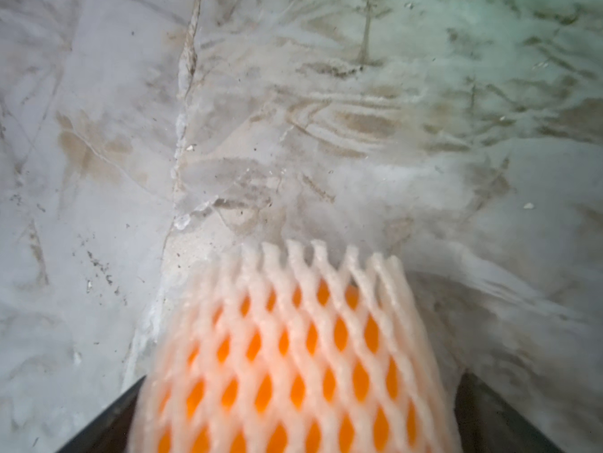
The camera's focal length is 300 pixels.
Distance, point [584, 433] to point [509, 388] in centimeters?
Answer:
2.5cm
How far is it from point [362, 100] over to point [78, 222] in centimeters?
Answer:
15.7cm
Point [584, 433] is how far from the camera in centimeters?
Answer:
10.3cm
Work out how far point [509, 388] is from the camera's viewpoint. Give it in centimeters.
Answer:
10.9cm
Between point [250, 45] and point [596, 8], how far is it in centimeters?
Answer:
15.8cm
So how much further back is point [44, 84] than point [596, 8], then in centimeters?
Answer:
6.0cm
Who's farther from the camera here, point [362, 100] or point [78, 222]?
Answer:
point [78, 222]
